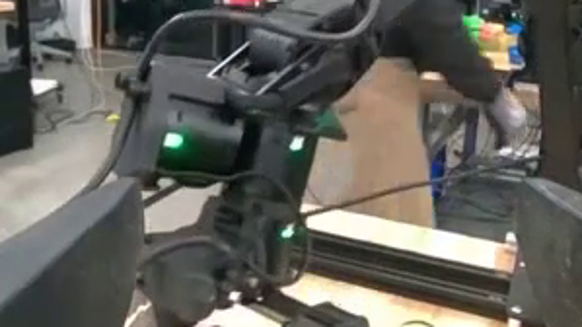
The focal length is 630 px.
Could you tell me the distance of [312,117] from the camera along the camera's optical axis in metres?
0.42

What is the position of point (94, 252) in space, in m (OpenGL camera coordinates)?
(-0.026, -0.012, -0.085)

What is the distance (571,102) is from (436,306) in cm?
26.1

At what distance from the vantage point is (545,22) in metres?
0.53

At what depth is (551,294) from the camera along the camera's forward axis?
3.87 inches

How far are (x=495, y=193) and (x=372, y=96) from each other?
1.73 m

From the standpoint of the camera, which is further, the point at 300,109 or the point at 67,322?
the point at 300,109

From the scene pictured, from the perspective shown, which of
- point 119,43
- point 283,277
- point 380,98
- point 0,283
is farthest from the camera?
point 119,43

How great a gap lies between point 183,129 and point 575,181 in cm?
39.2

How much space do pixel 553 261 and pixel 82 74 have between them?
5.24m

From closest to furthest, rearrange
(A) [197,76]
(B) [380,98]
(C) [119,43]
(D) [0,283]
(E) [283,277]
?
(D) [0,283]
(A) [197,76]
(E) [283,277]
(B) [380,98]
(C) [119,43]

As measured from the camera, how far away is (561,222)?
9.4 cm

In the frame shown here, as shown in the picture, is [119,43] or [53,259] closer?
[53,259]

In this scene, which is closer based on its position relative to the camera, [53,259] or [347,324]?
[53,259]

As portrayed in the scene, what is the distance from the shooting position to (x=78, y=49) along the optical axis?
530.9 centimetres

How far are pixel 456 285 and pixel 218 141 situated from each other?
0.42 meters

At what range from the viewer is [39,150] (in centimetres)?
364.3

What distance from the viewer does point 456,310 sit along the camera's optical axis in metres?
0.68

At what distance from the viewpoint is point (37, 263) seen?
7.4 centimetres

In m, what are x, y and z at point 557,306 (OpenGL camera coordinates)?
(0.040, -0.021, -0.097)

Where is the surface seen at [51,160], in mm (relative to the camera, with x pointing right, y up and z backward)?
(-1341, 19, -3511)

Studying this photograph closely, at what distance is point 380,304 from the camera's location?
68.8 centimetres

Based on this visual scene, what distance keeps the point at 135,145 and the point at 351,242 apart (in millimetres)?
464
